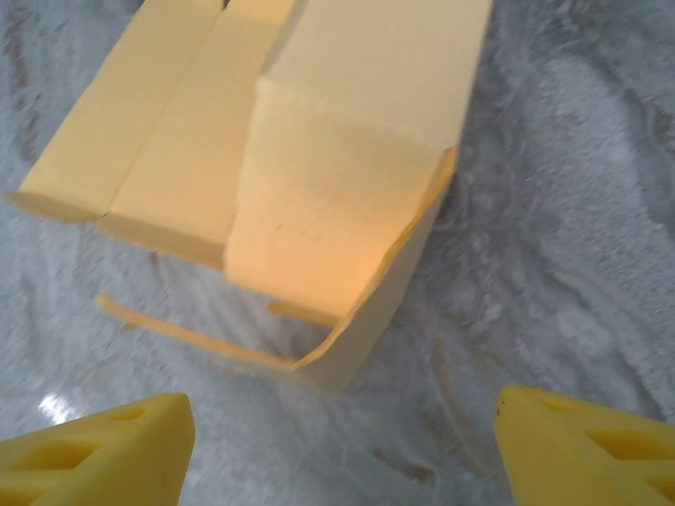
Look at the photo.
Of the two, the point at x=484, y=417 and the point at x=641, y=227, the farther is the point at x=641, y=227.
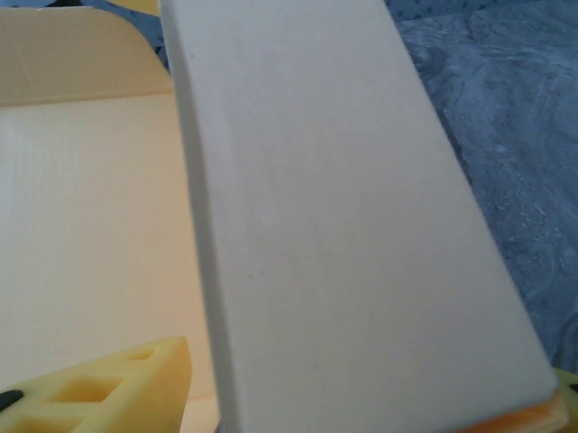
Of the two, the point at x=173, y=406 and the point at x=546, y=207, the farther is the point at x=546, y=207.
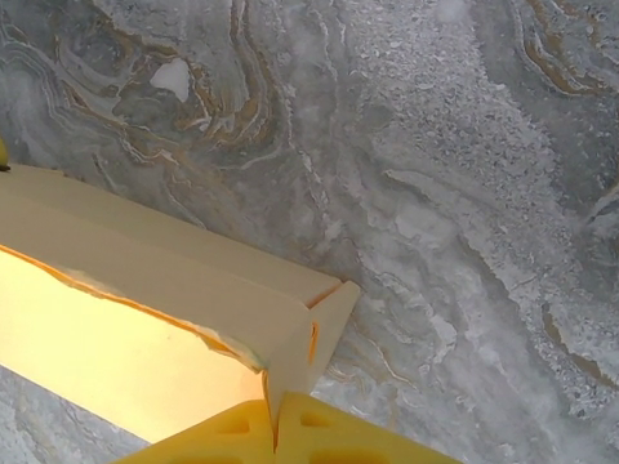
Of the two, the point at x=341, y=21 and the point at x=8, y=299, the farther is the point at x=341, y=21.
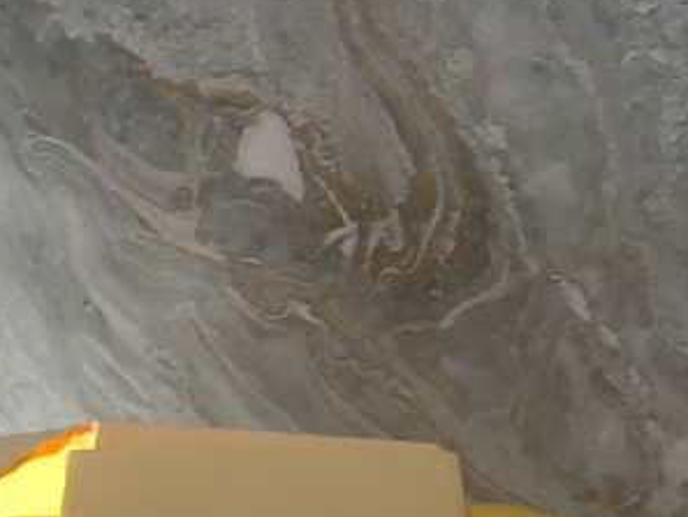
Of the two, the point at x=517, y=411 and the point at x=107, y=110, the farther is the point at x=107, y=110.
